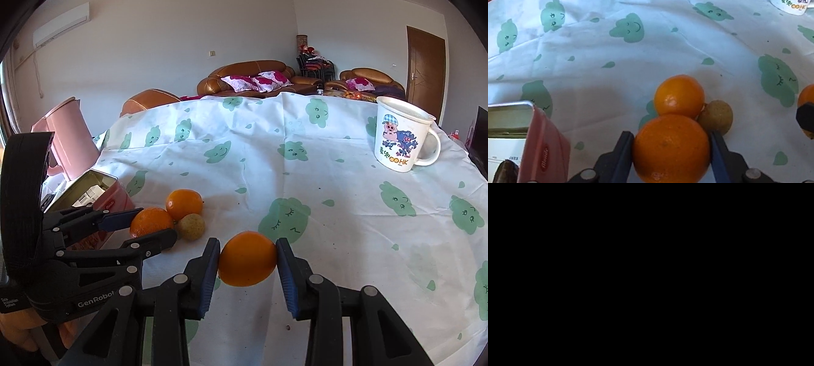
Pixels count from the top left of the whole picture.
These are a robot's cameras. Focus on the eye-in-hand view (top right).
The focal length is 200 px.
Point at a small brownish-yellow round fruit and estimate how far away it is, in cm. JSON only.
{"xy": [716, 116], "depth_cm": 13.0}
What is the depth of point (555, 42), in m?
0.230
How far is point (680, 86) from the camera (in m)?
0.136
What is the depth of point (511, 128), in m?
0.133
